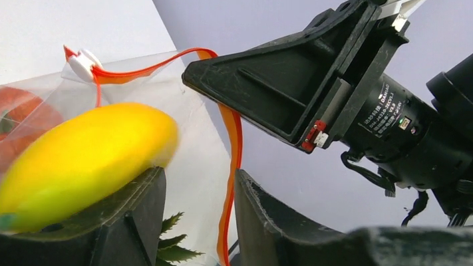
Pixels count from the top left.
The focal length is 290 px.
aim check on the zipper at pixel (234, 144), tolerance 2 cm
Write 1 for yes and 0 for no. 0
